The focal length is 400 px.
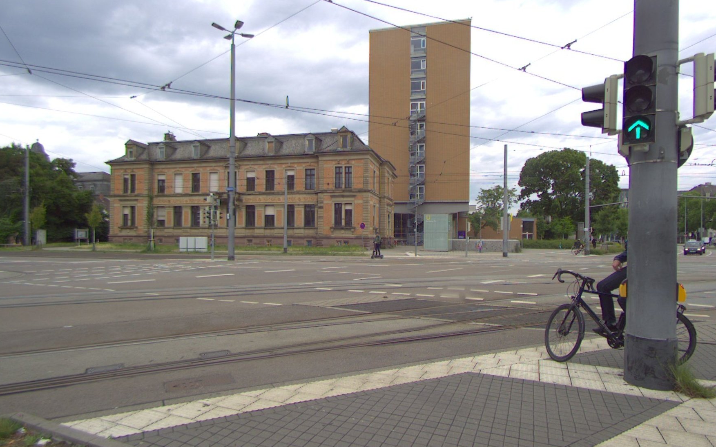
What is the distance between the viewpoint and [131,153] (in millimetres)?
52816

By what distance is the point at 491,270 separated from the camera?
1705 centimetres

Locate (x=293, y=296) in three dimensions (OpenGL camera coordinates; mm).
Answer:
(-1534, -1660, -9501)

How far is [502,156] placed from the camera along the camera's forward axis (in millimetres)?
39218

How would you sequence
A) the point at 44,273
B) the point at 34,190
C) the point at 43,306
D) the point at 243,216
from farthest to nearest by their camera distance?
the point at 34,190 → the point at 243,216 → the point at 44,273 → the point at 43,306

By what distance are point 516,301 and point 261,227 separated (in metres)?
42.8

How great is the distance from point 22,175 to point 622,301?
68762 mm

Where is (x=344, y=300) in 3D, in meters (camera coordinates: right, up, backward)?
(-0.30, -1.65, -8.92)

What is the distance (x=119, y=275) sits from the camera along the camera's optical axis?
45.2 ft

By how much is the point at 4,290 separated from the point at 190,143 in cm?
4512

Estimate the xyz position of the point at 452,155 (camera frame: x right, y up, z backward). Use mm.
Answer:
(16532, 11376, -70732)

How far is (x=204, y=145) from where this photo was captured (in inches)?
2077

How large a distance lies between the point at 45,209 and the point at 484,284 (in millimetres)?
62715

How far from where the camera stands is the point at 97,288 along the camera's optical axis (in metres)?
10.4

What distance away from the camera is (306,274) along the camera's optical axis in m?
15.0

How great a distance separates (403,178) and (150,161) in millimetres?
40636

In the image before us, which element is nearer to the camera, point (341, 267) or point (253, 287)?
point (253, 287)

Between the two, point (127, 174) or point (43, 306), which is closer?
point (43, 306)

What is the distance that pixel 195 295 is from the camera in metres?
9.54

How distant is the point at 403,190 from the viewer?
238ft

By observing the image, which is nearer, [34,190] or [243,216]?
[243,216]

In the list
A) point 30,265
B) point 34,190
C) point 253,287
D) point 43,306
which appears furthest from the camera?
point 34,190

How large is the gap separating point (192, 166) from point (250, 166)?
8.07 meters
